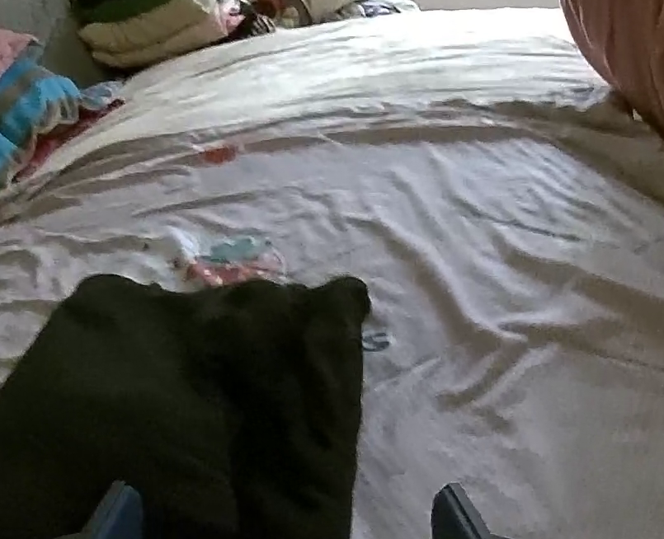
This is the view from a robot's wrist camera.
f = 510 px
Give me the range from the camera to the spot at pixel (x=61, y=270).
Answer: It's roughly 0.454 metres from the lens.
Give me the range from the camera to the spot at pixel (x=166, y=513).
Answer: It's roughly 0.154 metres from the lens.
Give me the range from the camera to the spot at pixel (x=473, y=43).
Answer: It's roughly 0.969 metres from the lens.
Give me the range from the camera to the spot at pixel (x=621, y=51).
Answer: It's roughly 0.380 metres from the lens.
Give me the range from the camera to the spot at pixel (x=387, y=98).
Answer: It's roughly 0.671 metres from the lens.
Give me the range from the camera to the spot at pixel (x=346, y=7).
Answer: It's roughly 2.195 metres from the lens.
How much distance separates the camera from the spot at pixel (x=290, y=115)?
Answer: About 0.666 metres.
